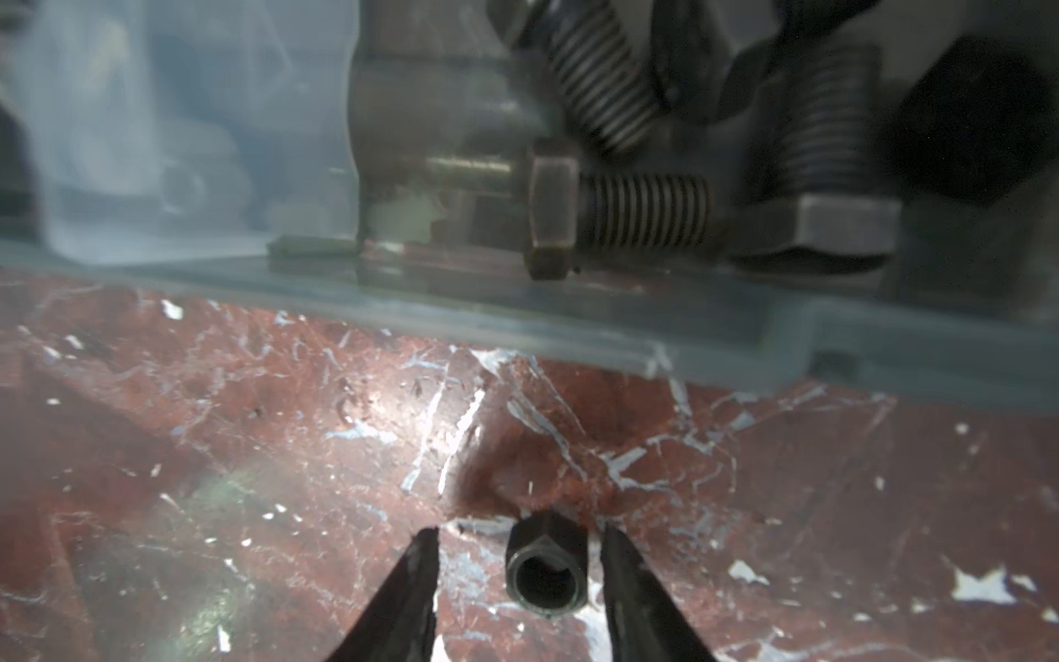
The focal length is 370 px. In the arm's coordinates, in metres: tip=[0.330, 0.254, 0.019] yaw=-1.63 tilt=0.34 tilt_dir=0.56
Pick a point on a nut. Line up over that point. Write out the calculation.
Nut: pixel (546, 559)
Spot straight below the gripper: (511, 546)
Offset right in the image ≈ 0.008 m
Offset up in the image ≈ -0.005 m
Image right, in the arm's axes = (cos(yaw), sin(yaw)) = (cos(-1.63), sin(-1.63)) = (-0.059, -0.998)
Image up, in the arm's axes = (-sin(yaw), cos(yaw)) = (0.998, -0.059)
Move = offset right × image right + offset up × image up = 0.008 × (-0.059, -0.998) + (-0.005) × (0.998, -0.059) = (-0.005, -0.008) m
Goal = tip + move = (0.330, 0.254) + (-0.005, -0.008) = (0.325, 0.246) m
Distance to move = √((-0.005)² + (-0.008)²) = 0.009 m
Lined up to begin with (within 0.02 m)? 0.009 < 0.02, so yes
